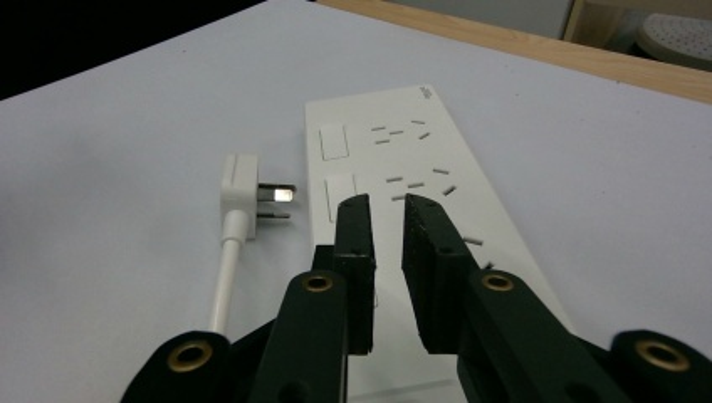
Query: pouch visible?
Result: no
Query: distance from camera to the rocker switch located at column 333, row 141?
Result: I'd say 20.1cm.
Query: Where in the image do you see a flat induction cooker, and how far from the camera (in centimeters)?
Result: No flat induction cooker in view, so I can't say.
